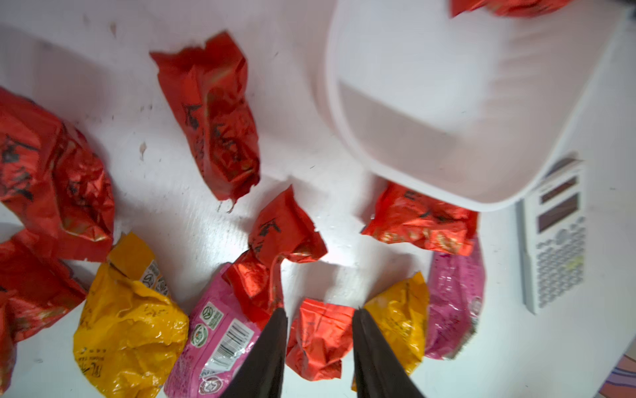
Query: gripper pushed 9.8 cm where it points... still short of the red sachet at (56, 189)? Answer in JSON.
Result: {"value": false}
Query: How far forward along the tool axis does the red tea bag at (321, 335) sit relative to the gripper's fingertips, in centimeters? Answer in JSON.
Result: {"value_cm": 4.9}
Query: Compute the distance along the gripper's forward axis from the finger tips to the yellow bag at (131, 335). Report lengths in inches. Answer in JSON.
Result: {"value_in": 0.9}
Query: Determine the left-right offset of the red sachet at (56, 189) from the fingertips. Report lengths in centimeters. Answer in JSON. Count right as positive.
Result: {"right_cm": -14.3}
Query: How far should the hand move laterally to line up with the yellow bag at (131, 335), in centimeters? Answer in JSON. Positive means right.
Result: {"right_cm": -11.5}
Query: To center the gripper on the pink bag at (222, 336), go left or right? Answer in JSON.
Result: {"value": "left"}
